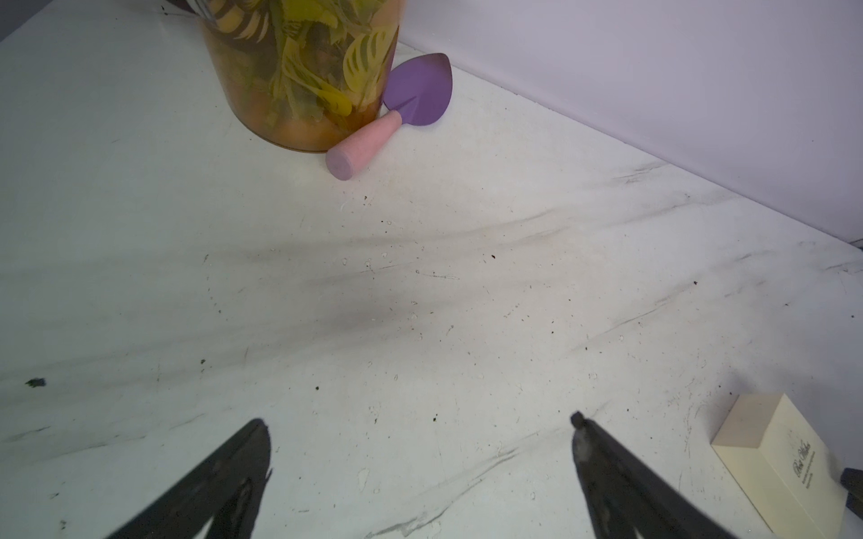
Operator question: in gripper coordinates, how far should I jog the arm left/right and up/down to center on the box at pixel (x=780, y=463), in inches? 11.8 inches right; 6.6 inches down
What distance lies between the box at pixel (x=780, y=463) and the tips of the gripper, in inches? approx. 14.1 inches
